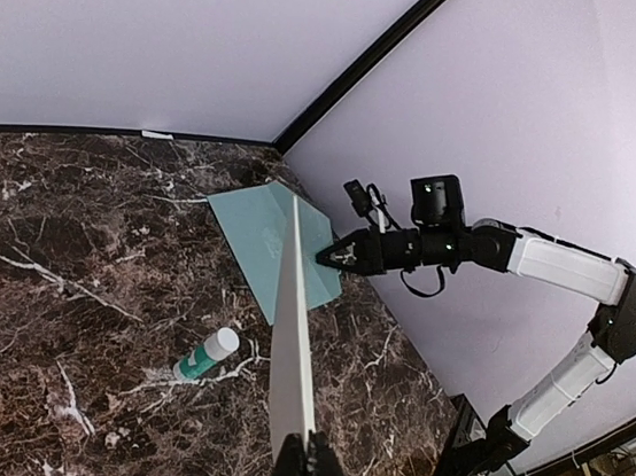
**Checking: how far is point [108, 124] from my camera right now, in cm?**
51.7 centimeters, roughly.

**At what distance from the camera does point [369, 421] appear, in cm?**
Estimated at 53.4 centimeters.

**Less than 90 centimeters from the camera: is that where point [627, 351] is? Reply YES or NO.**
YES

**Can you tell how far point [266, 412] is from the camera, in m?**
That's 0.419 meters.

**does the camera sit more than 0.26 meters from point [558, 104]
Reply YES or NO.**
YES

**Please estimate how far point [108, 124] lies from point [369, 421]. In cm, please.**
My estimate is 58.8 centimeters.

